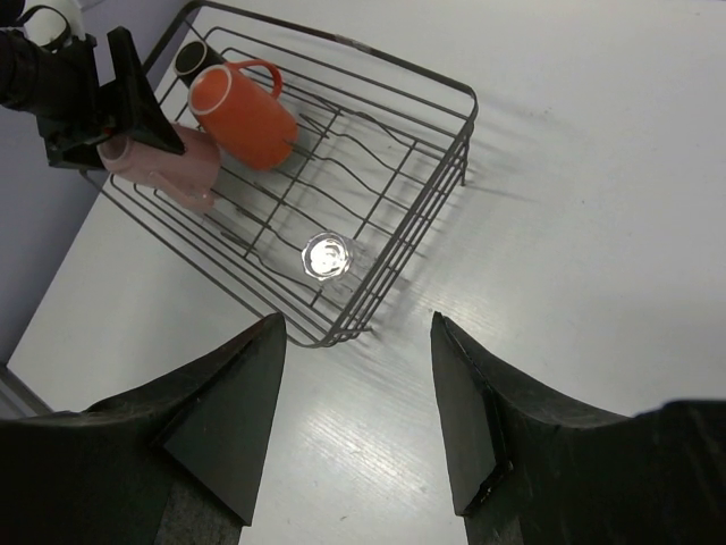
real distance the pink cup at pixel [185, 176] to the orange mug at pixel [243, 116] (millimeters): 106
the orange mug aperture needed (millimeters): 87
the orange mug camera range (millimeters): 456
